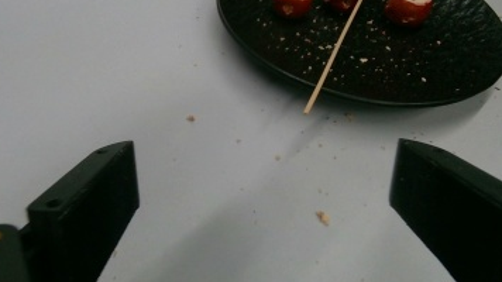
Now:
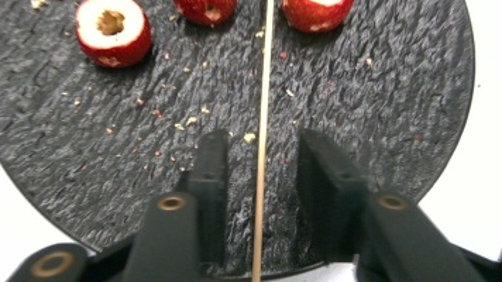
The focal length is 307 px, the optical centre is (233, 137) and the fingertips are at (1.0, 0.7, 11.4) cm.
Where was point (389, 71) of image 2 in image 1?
[452, 48]
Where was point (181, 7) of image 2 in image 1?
out of view
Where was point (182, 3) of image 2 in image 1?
out of view
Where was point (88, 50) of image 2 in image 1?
out of view
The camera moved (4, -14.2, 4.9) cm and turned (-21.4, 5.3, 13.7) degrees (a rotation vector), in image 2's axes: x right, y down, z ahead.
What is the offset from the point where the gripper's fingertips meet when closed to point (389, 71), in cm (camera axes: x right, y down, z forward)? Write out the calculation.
Same point in image 1: (452, 48)
Lens distortion: small
With the camera's turn undone = (452, 48) rotated by (21.4, -5.3, -13.7) degrees = (411, -147)
Parallax in y = -147 - 71 = -218 px
Pixels from centre = -147 - 137 = -284 px
Depth = (focal length * move down - pixels from centre * move ahead) / parallax = (307 * (-14.2) - (-284) * 4.9) / (-218) = (-4359.4 - (-1391.6)) / (-218) = -2967.8 / (-218) = 13.6 cm
Right of the camera = (x - centre x) * depth / focal length = (389 - 233) * 13.6 / 307 = 6.9 cm
Down from the camera = (y - centre y) * depth / focal length = (71 - 137) * 13.6 / 307 = -2.9 cm
From the fingertips = (right, down, depth) - fingertips = (6.9, -2.9, 13.6) - (1.0, 0.7, 11.4) = (5.9, -3.6, 2.2) cm
Is that point where the fingertips would close? no
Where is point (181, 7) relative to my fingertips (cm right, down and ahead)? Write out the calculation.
Same point in image 1: out of view, so can't triangulate
Estimated depth ≈ 13.2 cm
Right of the camera = (x - centre x) * depth / focal length = (181 - 233) * 13.2 / 307 = -2.2 cm
Down from the camera = (y - centre y) * depth / focal length = (7 - 137) * 13.2 / 307 = -5.6 cm
From the fingertips = (right, down, depth) - fingertips = (-2.2, -5.6, 13.2) - (1.0, 0.7, 11.4) = (-3.2, -6.3, 1.8) cm
Is that point where the fingertips would close? no
